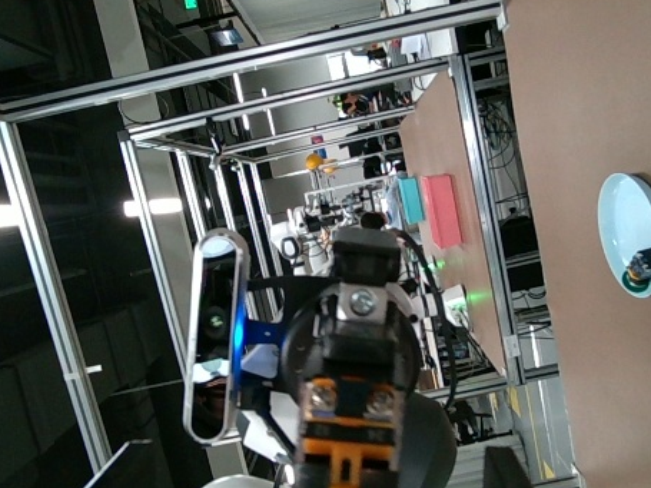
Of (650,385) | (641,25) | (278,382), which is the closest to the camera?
(278,382)

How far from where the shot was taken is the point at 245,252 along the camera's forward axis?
0.307m

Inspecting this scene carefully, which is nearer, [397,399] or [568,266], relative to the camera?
[397,399]

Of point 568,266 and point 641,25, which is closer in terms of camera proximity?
point 641,25

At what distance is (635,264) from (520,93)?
1.961 feet

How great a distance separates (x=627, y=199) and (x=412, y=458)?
58.6 cm

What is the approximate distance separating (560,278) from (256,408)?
101.9 cm

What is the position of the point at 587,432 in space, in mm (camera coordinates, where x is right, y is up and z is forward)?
(584, -422, 1186)

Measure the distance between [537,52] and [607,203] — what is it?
38.4cm

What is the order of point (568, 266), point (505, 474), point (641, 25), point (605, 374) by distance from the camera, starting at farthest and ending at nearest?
point (568, 266) > point (605, 374) > point (641, 25) > point (505, 474)

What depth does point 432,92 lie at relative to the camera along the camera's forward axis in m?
2.425

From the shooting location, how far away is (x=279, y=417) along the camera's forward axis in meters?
0.312

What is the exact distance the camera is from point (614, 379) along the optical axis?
970mm

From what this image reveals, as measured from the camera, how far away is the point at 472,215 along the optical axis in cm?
209.1

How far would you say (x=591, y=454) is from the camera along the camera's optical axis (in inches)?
46.48

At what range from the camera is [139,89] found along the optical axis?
52.75 inches

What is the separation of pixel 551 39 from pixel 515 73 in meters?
0.239

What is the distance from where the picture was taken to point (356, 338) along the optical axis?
0.713 feet

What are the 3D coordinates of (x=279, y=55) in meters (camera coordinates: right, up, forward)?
(-0.106, 0.442, 1.314)

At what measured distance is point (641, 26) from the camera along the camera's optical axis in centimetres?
66.9

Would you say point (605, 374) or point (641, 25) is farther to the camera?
point (605, 374)

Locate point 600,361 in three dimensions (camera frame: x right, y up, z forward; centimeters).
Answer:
(52.8, -22.6, 102.5)

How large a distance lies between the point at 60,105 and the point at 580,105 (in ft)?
3.763
